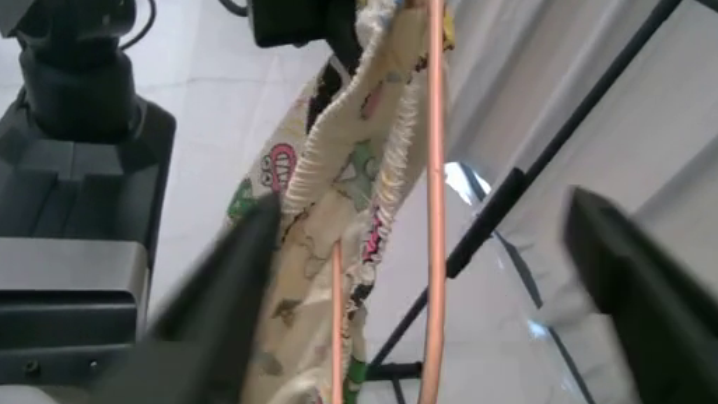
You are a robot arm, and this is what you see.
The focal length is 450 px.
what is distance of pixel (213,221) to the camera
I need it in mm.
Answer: 1430 mm
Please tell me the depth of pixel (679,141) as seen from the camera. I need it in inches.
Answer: 49.7 in
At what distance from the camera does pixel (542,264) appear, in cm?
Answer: 176.4 cm
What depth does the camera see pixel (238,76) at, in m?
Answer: 2.100 m
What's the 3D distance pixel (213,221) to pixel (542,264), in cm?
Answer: 124.3 cm
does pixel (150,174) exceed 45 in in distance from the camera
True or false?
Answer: False
